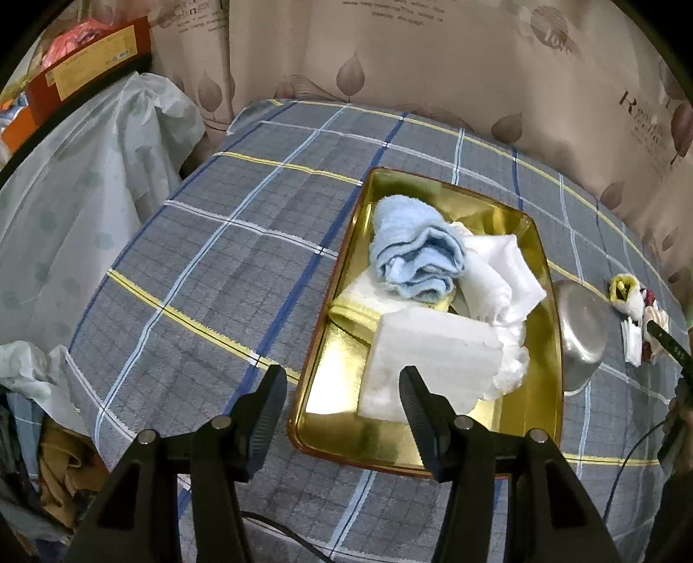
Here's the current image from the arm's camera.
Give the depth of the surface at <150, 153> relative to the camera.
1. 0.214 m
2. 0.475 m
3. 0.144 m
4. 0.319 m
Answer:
2.
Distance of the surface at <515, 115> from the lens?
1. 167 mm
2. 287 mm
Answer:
2.
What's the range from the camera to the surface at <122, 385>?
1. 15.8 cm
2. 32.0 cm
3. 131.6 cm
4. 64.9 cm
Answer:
1.
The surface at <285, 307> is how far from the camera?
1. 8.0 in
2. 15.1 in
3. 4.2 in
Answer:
1.
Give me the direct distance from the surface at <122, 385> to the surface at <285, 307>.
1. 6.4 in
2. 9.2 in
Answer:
1.
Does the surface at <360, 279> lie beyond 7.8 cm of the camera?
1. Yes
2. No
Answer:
1.
